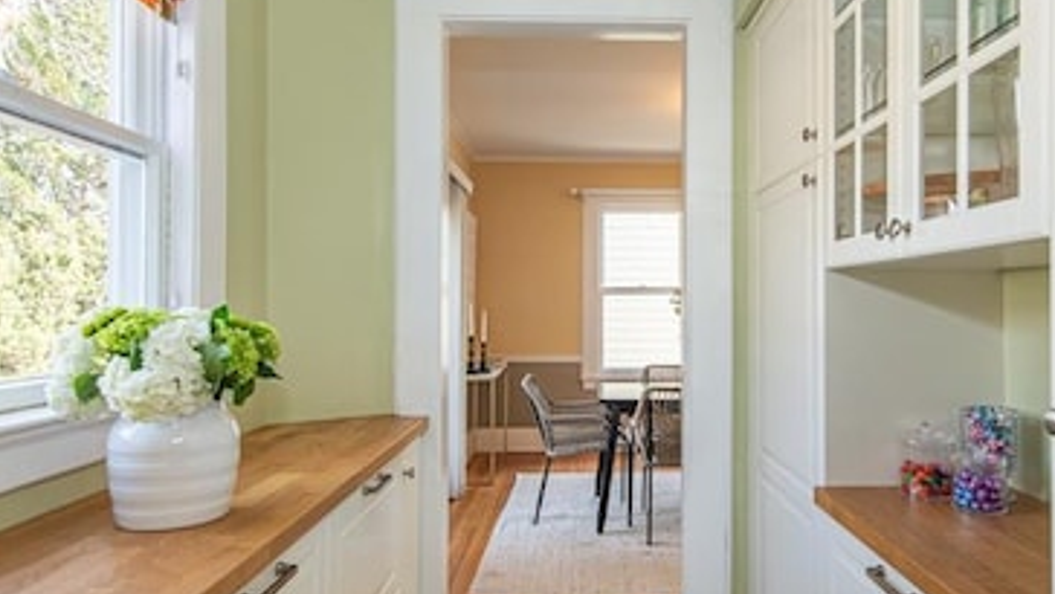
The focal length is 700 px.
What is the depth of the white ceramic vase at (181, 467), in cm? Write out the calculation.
Endpoints: (104, 465), (240, 465)
Physical size ≈ 22.4 cm
Apparent size = 240 - 104 = 136 px
Depth = focal length × physical size / apparent size = 700 × 22.4 / 136 = 115.3 cm
